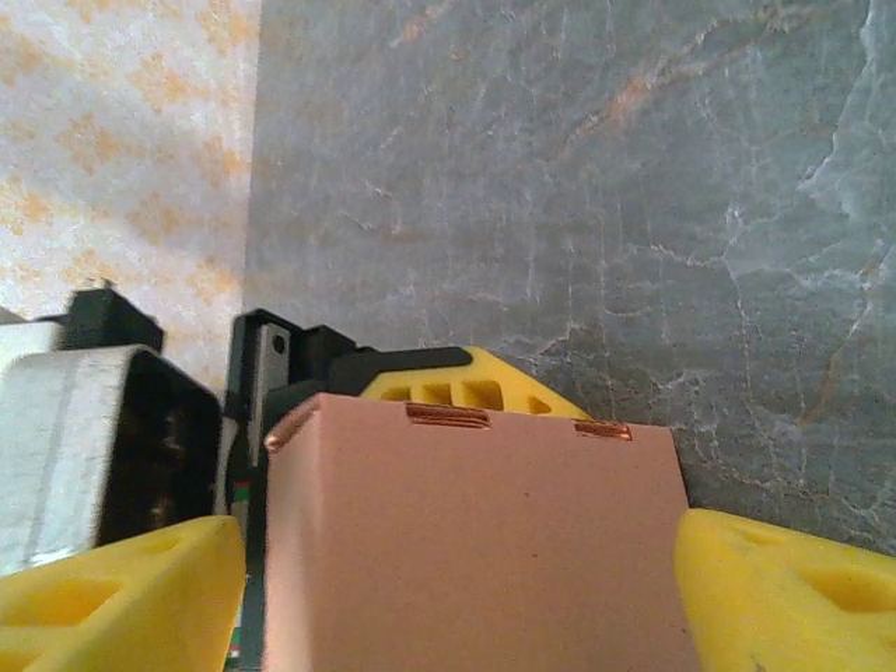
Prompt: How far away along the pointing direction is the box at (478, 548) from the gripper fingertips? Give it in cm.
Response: around 0.6 cm

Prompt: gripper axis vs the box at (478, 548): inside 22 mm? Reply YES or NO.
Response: YES

